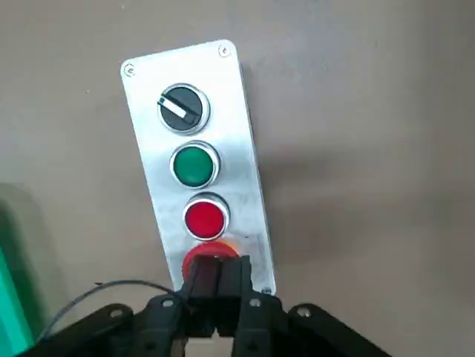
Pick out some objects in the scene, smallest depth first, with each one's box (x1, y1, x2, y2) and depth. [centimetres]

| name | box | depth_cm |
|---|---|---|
| silver control panel box | [121, 40, 275, 294] | 15.9 |
| green plastic object | [173, 147, 214, 187] | 16.8 |

